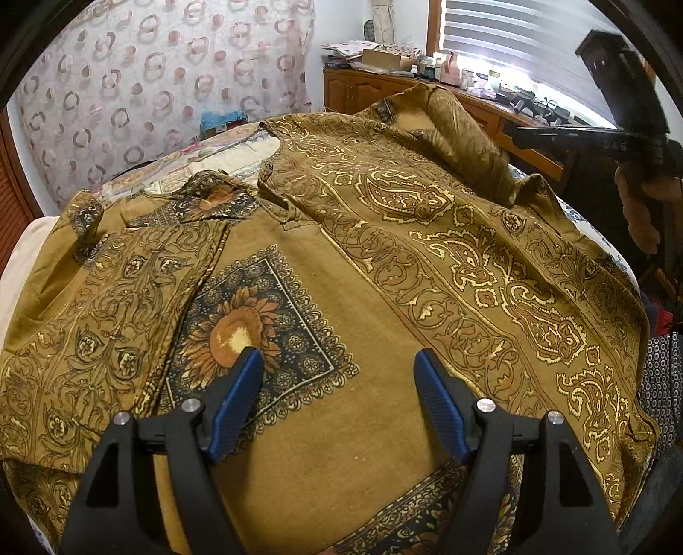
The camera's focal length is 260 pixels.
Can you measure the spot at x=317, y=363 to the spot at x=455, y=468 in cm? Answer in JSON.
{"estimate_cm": 8.1}
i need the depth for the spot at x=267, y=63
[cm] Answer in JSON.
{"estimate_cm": 135.5}
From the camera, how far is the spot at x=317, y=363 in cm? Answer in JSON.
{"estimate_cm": 11.7}
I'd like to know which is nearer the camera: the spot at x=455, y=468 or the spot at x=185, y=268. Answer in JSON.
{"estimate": "spot at x=455, y=468"}
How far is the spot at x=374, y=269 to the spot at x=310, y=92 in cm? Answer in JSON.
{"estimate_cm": 220.8}
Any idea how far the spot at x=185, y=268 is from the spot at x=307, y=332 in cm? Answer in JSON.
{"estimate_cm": 9.4}
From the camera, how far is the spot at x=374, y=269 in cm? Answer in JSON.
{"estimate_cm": 15.7}
